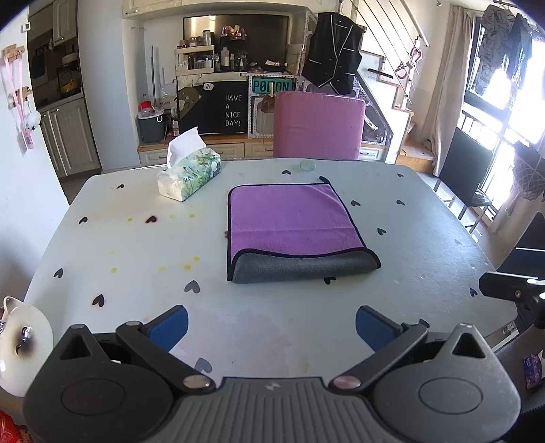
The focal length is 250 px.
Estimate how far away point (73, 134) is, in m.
1.67
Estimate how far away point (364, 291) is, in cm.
45.6
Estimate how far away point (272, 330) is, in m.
0.39
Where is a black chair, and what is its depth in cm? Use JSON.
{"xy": [467, 170], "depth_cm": 135.4}
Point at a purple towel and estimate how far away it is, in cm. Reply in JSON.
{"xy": [290, 218], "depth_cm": 58.3}
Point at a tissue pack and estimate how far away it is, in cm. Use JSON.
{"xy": [189, 175], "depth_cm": 59.1}
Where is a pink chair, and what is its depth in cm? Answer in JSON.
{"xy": [318, 124], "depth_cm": 181.7}
